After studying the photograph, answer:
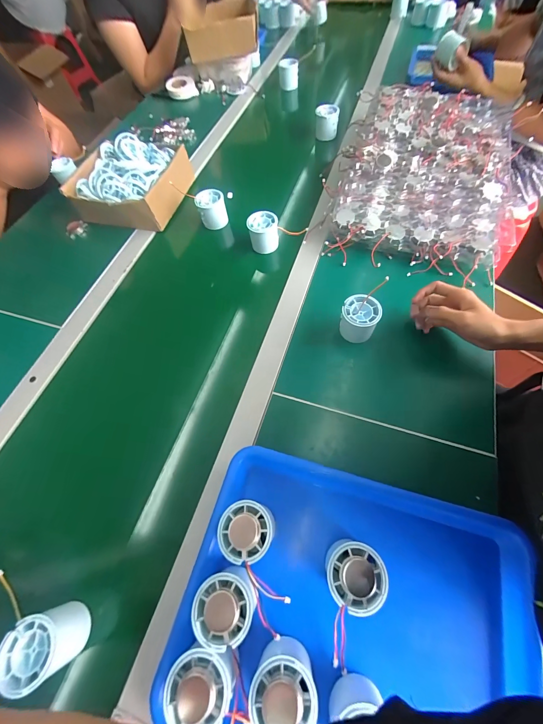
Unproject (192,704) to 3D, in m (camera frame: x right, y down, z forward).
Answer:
(-0.063, 0.279, 0.240)

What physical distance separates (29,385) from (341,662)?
0.544 meters

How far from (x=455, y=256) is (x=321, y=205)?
0.289 m

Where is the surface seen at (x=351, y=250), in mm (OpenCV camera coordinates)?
(146, -201, 495)

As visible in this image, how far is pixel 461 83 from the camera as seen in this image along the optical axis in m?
0.642

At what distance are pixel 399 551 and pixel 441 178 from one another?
60.4 centimetres

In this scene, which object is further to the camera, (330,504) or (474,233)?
(474,233)

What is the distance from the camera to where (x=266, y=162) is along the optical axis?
976mm

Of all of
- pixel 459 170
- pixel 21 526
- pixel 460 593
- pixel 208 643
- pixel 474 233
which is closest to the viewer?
pixel 208 643

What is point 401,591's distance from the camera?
0.303m

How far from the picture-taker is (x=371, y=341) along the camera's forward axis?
47.5 centimetres

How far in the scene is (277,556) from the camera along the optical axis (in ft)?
1.077

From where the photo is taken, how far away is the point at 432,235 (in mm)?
454

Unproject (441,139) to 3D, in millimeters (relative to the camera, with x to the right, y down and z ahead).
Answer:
(340, -442, 535)

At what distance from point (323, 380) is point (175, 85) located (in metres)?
0.985

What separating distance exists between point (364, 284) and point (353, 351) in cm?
12.9

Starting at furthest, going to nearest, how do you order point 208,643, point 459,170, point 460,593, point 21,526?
point 21,526
point 459,170
point 460,593
point 208,643

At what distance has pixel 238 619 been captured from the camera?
0.888 ft

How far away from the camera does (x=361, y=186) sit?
1.685 feet

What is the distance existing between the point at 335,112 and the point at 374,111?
9.1 cm

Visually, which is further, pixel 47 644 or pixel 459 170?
pixel 459 170

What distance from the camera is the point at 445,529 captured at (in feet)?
1.049
